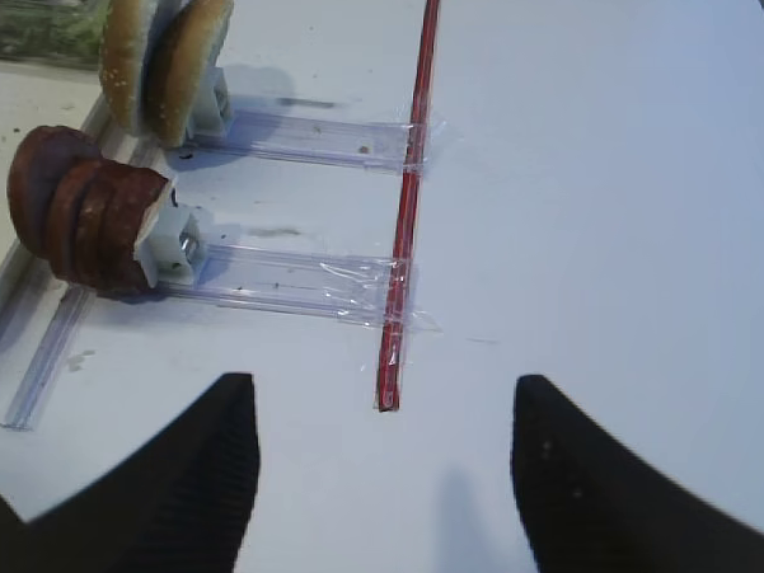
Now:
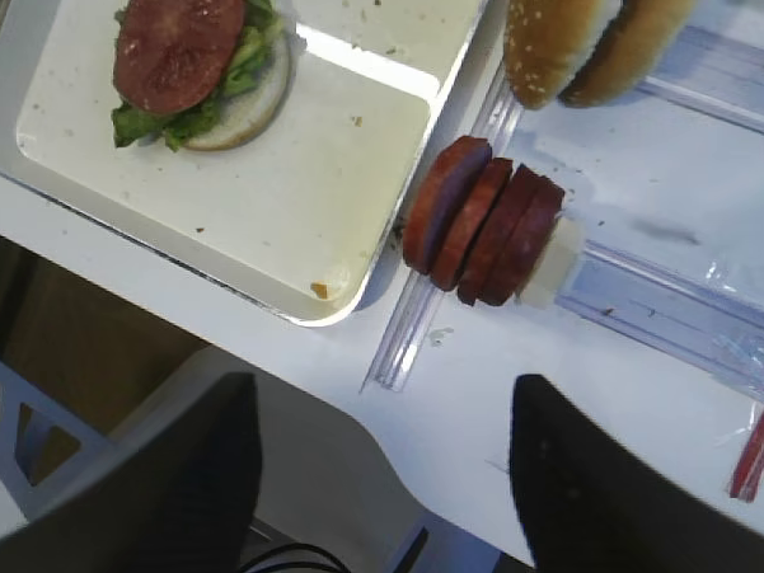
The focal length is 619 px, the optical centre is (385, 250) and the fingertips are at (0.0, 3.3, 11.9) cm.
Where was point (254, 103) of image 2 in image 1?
out of view
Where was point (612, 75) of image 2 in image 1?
[178, 77]
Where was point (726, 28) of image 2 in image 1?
[284, 114]
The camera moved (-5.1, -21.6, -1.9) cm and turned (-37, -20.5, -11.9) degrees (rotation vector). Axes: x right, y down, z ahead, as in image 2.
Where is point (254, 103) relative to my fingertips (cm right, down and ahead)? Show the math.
Same point in image 1: out of view, so can't triangulate
Depth by eye ~ 32.4 cm
Right of the camera = (x - centre x) * depth / focal length = (254 - 385) * 32.4 / 619 = -6.9 cm
Down from the camera = (y - centre y) * depth / focal length = (103 - 250) * 32.4 / 619 = -7.7 cm
From the fingertips = (right, down, depth) - fingertips = (-6.9, -7.7, 32.4) - (0.0, 3.3, 11.9) = (-6.9, -11.0, 20.5) cm
If I closed now, would that point be between the fingertips? no
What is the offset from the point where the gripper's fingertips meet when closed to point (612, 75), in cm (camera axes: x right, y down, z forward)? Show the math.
Same point in image 1: (178, 77)
Lens distortion: small
With the camera's turn undone = (178, 77) rotated by (37, 20.5, 11.9) degrees = (482, -570)
Disparity in y = -570 - 75 = -645 px
Pixels from centre = -570 - 250 = -820 px
Depth = (focal length * move down - pixels from centre * move ahead) / disparity = (619 * (-21.6) - (-820) * (-1.9)) / (-645) = (-13370.4 - 1558) / (-645) = -14928.4 / (-645) = 23.1 cm
Right of the camera ~ 8.3 cm
Down from the camera ~ -6.4 cm
From the fingertips = (right, down, depth) - fingertips = (8.3, -6.4, 23.1) - (0.0, 3.3, 11.9) = (8.3, -9.7, 11.2) cm
If I closed now, would that point be between the fingertips? no
